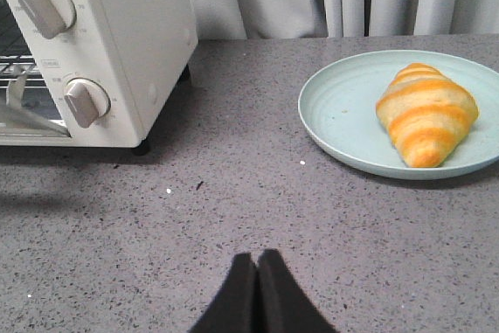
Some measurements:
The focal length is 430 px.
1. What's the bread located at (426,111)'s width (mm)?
Probably around 81 millimeters.
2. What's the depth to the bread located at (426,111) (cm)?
35.4 centimeters.
